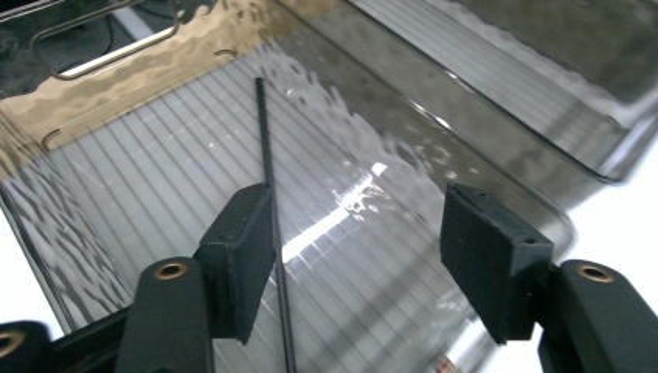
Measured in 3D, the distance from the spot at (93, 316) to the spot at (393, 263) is six inches.
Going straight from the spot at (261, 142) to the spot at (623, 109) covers eleven inches.
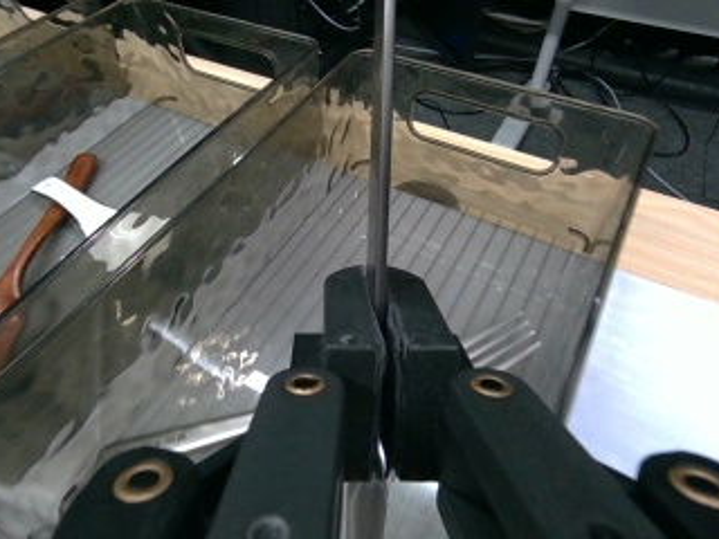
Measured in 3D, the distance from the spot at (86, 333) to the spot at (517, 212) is nine inches.
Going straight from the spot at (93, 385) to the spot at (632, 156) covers ten inches.
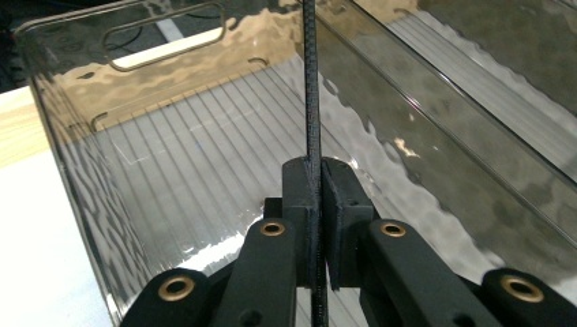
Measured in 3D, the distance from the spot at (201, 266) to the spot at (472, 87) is eleven inches.
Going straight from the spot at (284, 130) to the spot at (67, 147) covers five inches.
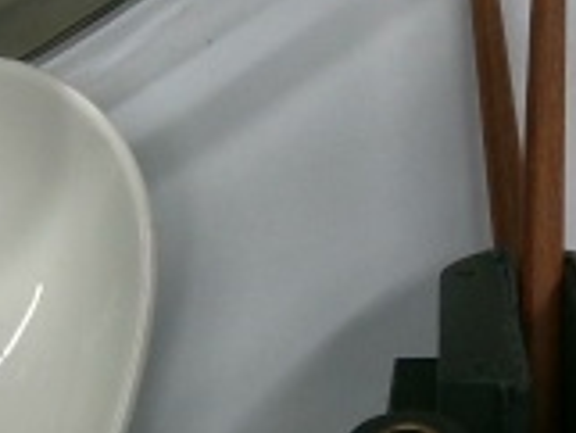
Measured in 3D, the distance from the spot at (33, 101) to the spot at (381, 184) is two inches.
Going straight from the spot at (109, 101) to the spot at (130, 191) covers one inch.
